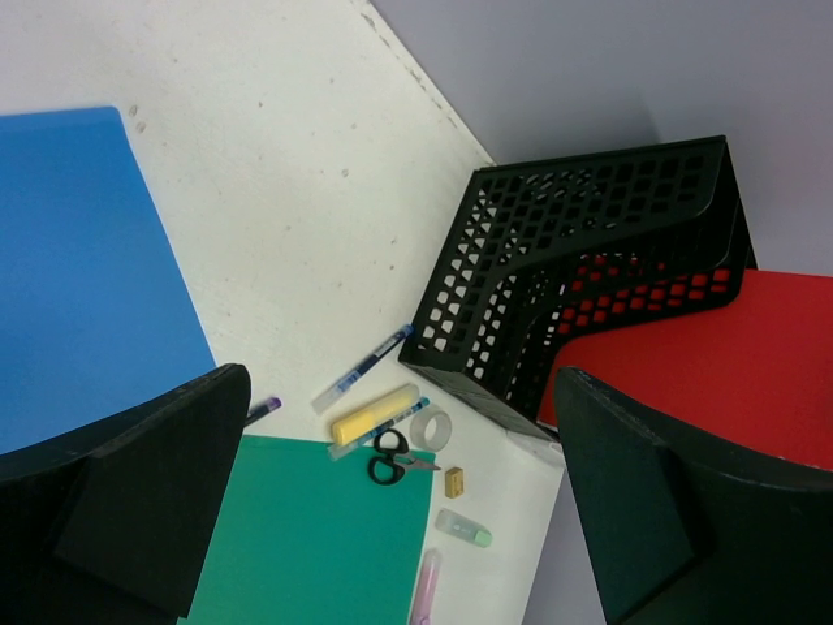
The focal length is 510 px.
Question: Turned upside down, would this picture show the blue folder at (x=102, y=335) on the gripper's left?
Answer: no

Question: If the image is split into two equal columns numbered 0 and 1 from the right, which holds the blue folder at (x=102, y=335), column 1 or column 0?
Answer: column 1

Question: Which way should the gripper move sideways to back away from the green folder at (x=316, y=546), left or right, from the camera's view?
Answer: right

Question: If you pan a magnifier upward starting at the photo's bottom edge, which of the tape roll or the green folder at (x=316, y=546) does it pass over first?
Answer: the green folder

Question: Considering only the blue folder at (x=102, y=335) and the tape roll, is the tape roll in the background or the foreground?
Answer: the background

Question: If they were exactly equal in size, which would fill more of the frame: the blue folder at (x=102, y=335) or the tape roll?
Answer: the blue folder

